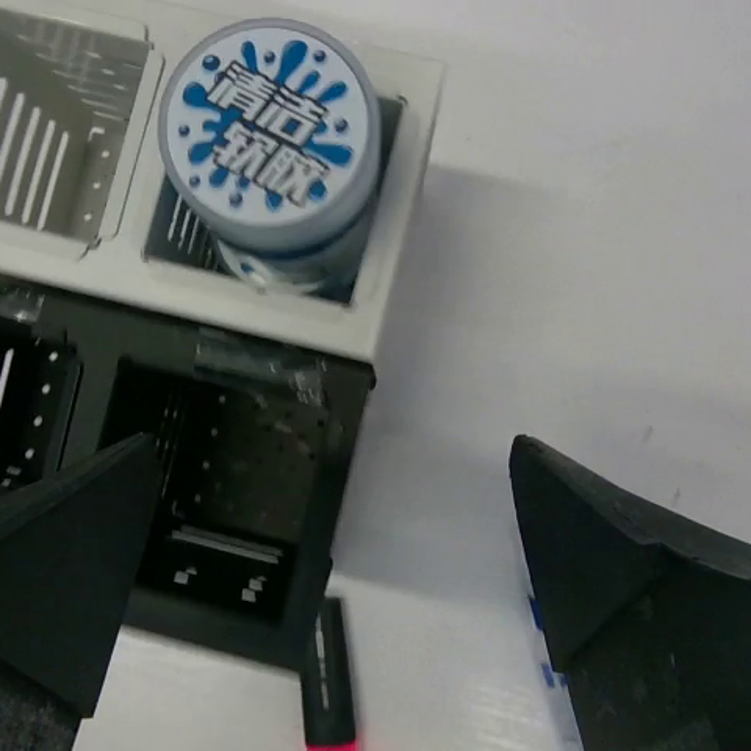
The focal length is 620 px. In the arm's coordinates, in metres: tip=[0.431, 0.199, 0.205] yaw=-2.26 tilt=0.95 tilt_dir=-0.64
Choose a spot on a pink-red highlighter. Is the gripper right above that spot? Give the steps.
Pink-red highlighter: pixel (330, 693)
Going straight down, the gripper lands at: (350, 441)
Error right in the image ≈ -0.018 m
Error up in the image ≈ -0.134 m
Image right, in the arm's axes = (cos(yaw), sin(yaw)) = (cos(-2.26), sin(-2.26)) = (-0.636, -0.772)
Image up, in the arm's axes = (-sin(yaw), cos(yaw)) = (0.772, -0.636)
Move = error right × image right + error up × image up = -0.018 × (-0.636, -0.772) + (-0.134) × (0.772, -0.636) = (-0.092, 0.099) m
Goal = tip + move = (0.431, 0.199) + (-0.092, 0.099) = (0.339, 0.298) m
Distance to move = √((-0.092)² + 0.099²) = 0.135 m
Lined up (within 0.02 m)? 0.135 ≥ 0.02, so no
